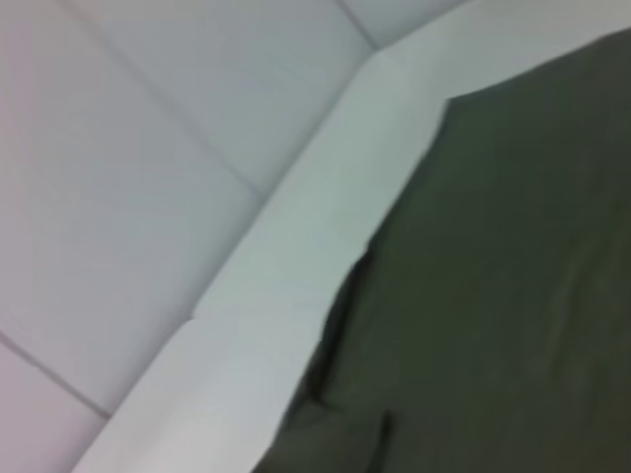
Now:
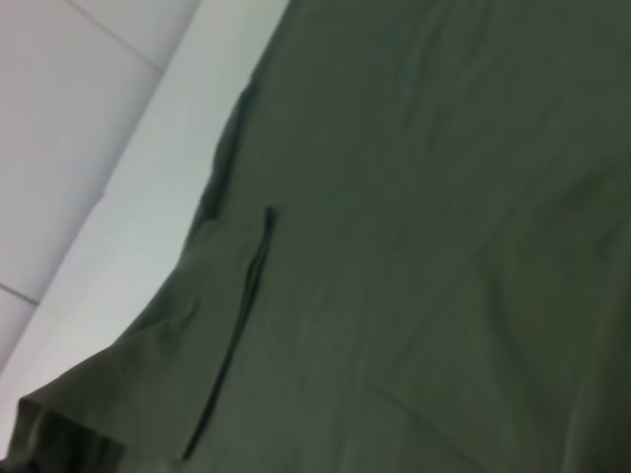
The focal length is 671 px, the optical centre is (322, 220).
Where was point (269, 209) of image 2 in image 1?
[387, 415]
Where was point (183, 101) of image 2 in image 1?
[287, 240]
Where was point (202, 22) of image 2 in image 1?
[313, 158]
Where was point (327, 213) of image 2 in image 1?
[460, 448]
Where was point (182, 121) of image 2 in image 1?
[285, 263]
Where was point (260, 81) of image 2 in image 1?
[377, 249]
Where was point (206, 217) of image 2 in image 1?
[309, 394]
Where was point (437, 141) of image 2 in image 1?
[605, 407]
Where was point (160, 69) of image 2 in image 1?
[263, 195]
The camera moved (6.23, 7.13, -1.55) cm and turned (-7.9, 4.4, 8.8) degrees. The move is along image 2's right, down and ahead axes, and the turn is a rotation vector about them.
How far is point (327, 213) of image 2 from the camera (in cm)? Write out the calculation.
Same point in image 1: (460, 448)
Lens distortion: small
Without the rotation = (460, 448) rotated by (7.9, -4.4, -8.8) degrees = (428, 328)
Parallax in y = 328 - 213 = 115 px
Pixels from centre = 328 - 220 = 108 px
Depth = (focal length * move down - pixels from centre * move ahead) / parallax = (671 * 7.13 - 108 * (-1.55)) / 115 = (4784.23 - (-167.4)) / 115 = 4951.63 / 115 = 43.1 cm
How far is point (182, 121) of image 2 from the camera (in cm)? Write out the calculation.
Same point in image 1: (285, 263)
Lens distortion: small
Without the rotation = (285, 263) rotated by (7.9, -4.4, -8.8) degrees = (233, 180)
Parallax in y = 180 - 121 = 59 px
Pixels from centre = 180 - 220 = -40 px
Depth = (focal length * move down - pixels from centre * move ahead) / parallax = (671 * 7.13 - (-40) * (-1.55)) / 59 = (4784.23 - 62) / 59 = 4722.23 / 59 = 80.0 cm
